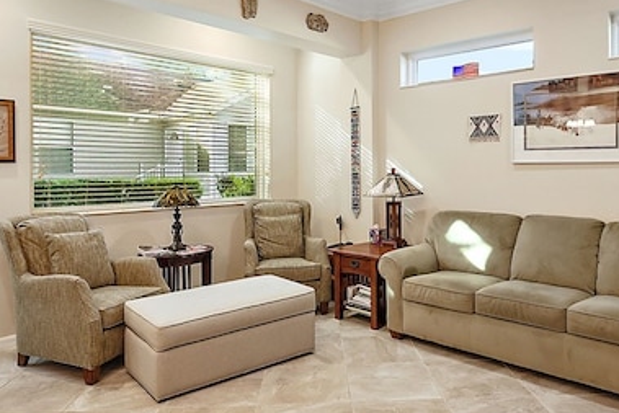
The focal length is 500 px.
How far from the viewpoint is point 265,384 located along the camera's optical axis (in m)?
3.19

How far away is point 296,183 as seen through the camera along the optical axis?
18.8 feet

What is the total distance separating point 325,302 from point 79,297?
7.06ft

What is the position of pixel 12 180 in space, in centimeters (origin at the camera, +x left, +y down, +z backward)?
(221, -20, -387)

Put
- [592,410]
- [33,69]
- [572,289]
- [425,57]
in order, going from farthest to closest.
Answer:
[425,57] → [33,69] → [572,289] → [592,410]

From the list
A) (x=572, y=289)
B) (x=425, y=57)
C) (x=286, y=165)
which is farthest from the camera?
(x=286, y=165)

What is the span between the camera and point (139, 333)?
3.18m

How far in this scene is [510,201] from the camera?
4.01m

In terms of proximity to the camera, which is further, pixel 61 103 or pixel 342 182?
pixel 342 182

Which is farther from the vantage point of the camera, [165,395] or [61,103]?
[61,103]

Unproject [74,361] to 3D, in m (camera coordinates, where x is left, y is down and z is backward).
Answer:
(1.46, 0.96, -3.28)

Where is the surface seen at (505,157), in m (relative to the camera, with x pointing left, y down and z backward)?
(-1.62, -0.41, -4.01)

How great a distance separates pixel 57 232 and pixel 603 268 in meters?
3.84

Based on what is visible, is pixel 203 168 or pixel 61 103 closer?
pixel 61 103

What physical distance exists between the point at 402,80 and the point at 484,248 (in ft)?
5.98

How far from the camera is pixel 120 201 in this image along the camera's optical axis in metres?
4.48

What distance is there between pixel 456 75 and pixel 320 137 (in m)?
1.66

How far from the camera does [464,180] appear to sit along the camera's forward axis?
14.1 feet

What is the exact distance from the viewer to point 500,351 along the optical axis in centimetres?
328

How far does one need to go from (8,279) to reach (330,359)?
2.46 m

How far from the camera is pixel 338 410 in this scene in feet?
9.26

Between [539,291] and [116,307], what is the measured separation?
2771 millimetres

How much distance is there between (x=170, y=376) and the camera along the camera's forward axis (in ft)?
9.81
